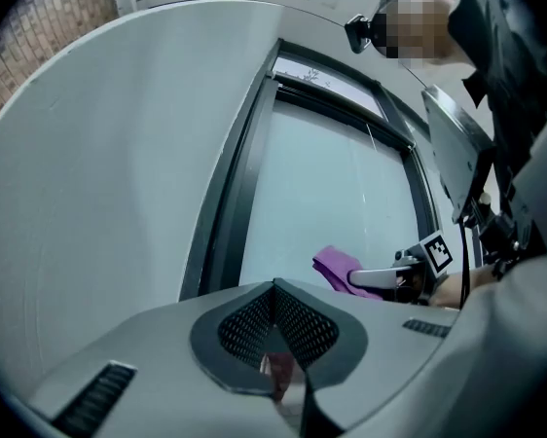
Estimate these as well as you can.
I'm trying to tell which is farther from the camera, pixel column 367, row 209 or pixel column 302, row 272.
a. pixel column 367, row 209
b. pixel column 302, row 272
a
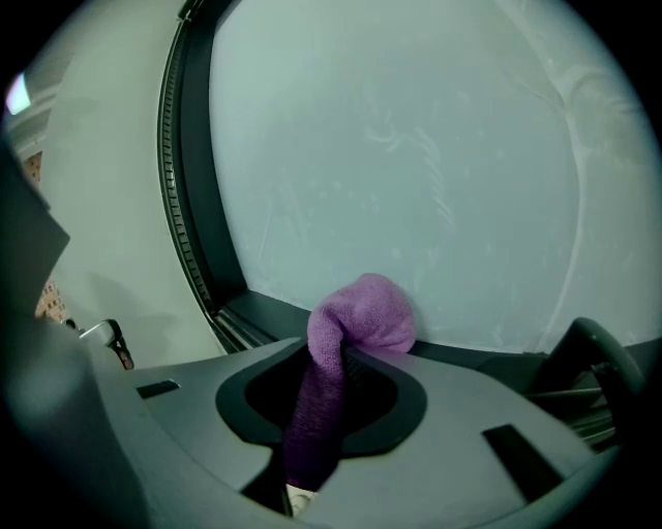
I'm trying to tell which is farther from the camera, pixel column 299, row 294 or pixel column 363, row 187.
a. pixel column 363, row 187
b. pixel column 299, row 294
b
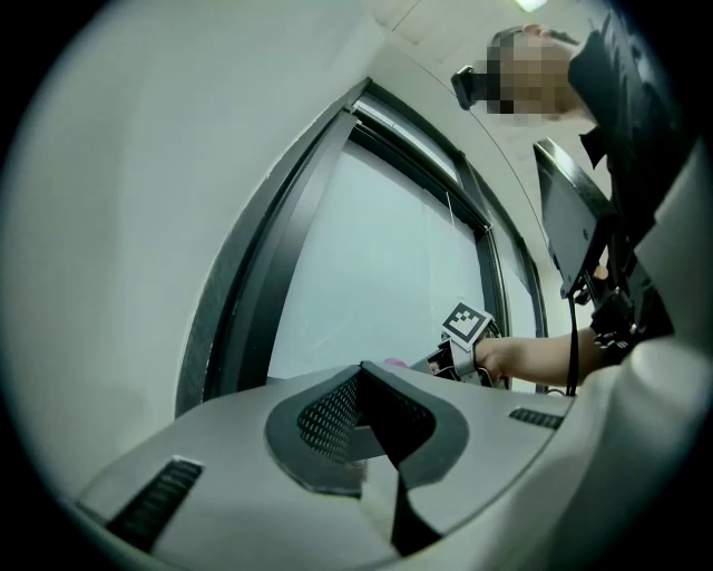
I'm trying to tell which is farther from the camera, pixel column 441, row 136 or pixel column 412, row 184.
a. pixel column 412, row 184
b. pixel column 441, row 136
b
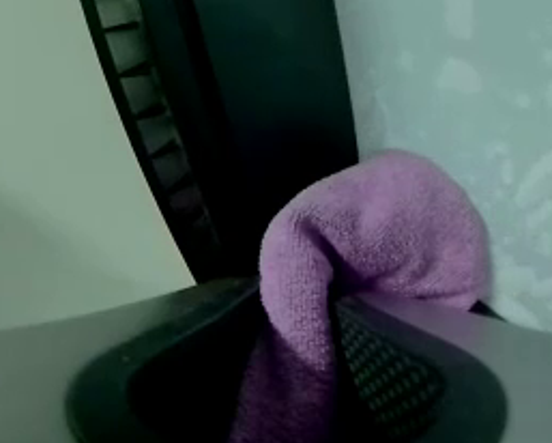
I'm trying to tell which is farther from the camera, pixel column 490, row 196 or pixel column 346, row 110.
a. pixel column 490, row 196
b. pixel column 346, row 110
b
